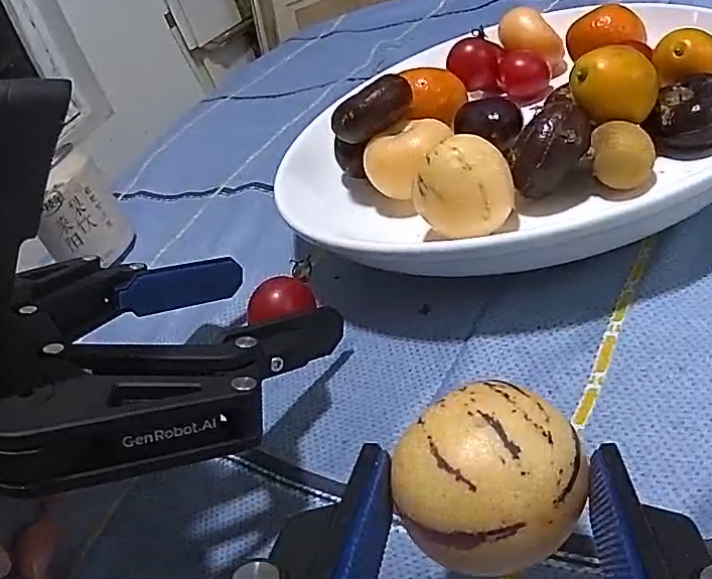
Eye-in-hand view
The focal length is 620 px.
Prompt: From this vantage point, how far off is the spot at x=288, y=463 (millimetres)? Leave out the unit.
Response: 212

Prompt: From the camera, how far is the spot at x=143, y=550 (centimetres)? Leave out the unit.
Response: 20.8

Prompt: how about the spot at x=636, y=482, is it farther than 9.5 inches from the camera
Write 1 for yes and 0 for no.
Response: 0

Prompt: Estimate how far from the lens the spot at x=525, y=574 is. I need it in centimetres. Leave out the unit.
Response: 14.2

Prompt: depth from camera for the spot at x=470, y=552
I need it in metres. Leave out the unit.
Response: 0.108

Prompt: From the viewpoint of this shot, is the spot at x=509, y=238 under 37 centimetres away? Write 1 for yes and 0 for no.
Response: 1

